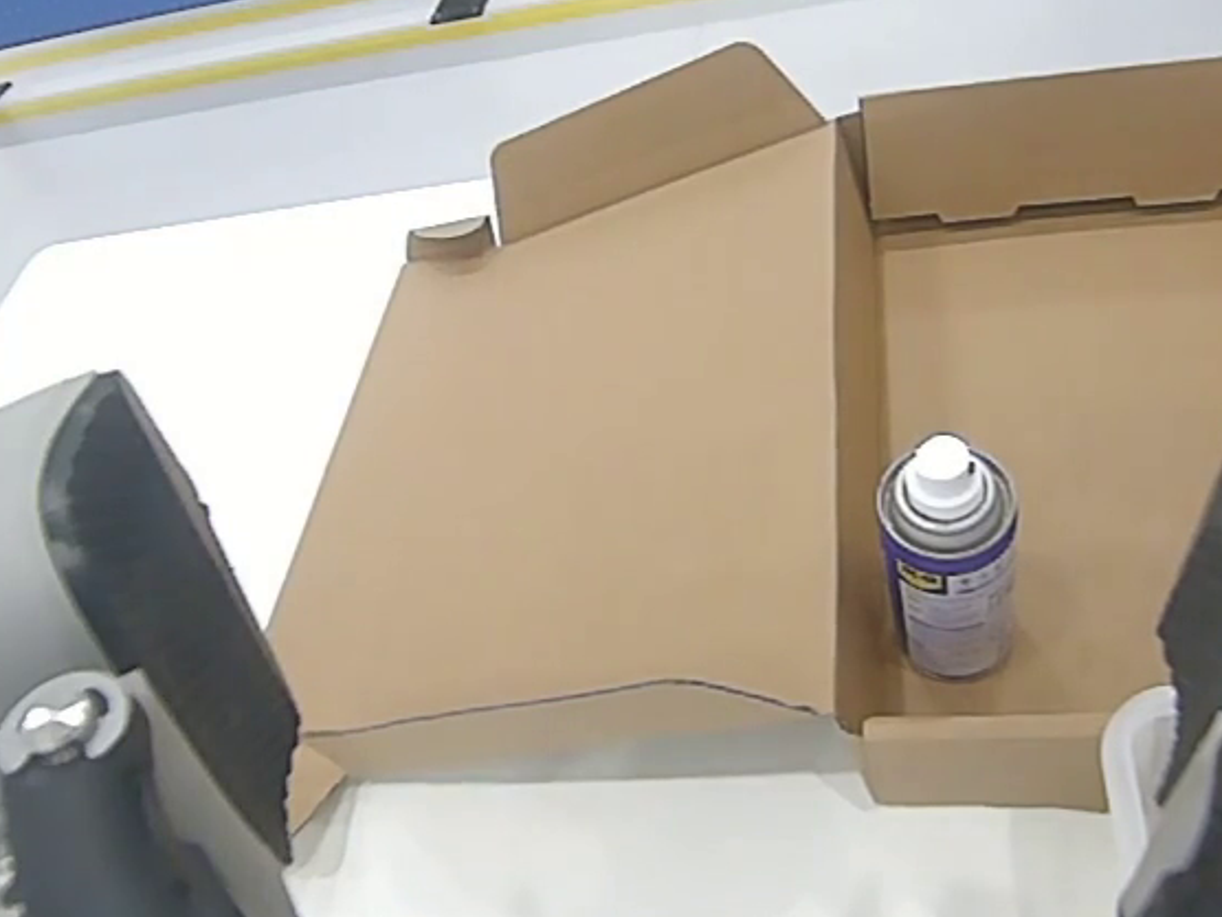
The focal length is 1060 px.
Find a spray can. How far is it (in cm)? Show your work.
Pixel: (946, 509)
Edge pixels: (884, 556), (1012, 556)
Span in the image = 1012 - 884 = 128 px
Physical span ~ 3.9 cm
Depth = focal length * physical span / span in the image = 1060 * 3.9 / 128 = 32.3 cm
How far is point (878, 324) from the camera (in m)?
0.508
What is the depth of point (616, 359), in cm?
48.5
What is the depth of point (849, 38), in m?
2.067
